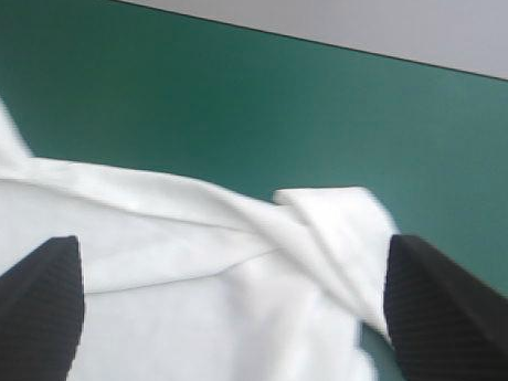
How far ahead of the fingertips, along the gripper's axis, is the T-shirt at (229, 299), in centimeters? Roughly is fine. Return JSON. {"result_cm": 22}
Which direction, up or down in its own view, must the hand go to point right at the T-shirt at (229, 299)? Return JSON. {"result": "down"}
